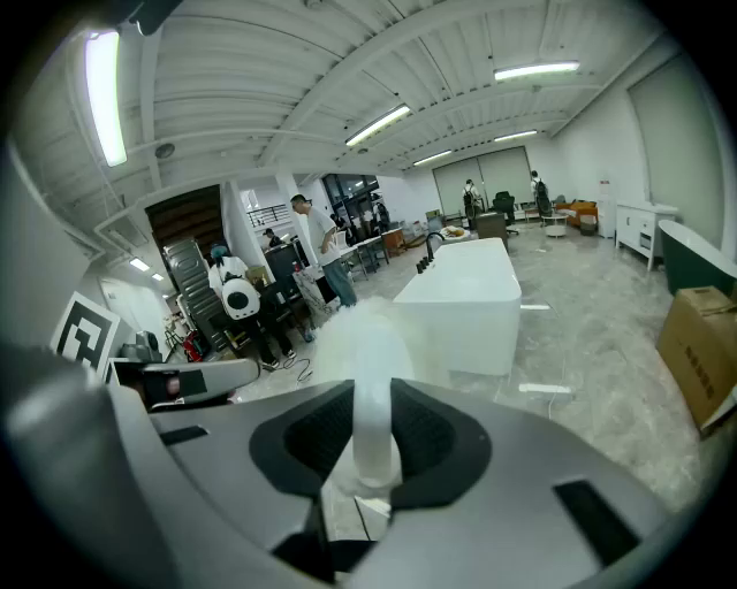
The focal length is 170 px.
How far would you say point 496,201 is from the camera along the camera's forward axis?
3135 mm

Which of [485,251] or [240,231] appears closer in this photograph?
[485,251]

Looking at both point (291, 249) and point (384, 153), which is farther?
point (384, 153)

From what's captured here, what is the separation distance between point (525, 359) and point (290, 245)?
3640mm

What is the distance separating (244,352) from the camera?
214.6 centimetres

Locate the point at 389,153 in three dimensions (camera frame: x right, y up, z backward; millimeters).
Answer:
(458, 3881, -3921)

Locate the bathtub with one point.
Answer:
(468,300)

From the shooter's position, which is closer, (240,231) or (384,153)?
(240,231)

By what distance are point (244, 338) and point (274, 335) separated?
0.480 meters

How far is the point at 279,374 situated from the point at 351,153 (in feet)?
14.833

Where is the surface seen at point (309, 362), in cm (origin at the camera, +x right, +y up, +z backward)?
(-69.1, -72.0, -176.5)

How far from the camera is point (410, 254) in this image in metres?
4.713

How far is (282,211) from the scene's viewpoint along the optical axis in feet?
23.234

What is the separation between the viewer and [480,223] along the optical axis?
2.473 metres

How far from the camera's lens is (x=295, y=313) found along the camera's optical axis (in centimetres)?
237.5

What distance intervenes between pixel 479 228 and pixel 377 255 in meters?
2.881

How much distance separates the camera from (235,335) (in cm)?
190.1

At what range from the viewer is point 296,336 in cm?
242.5
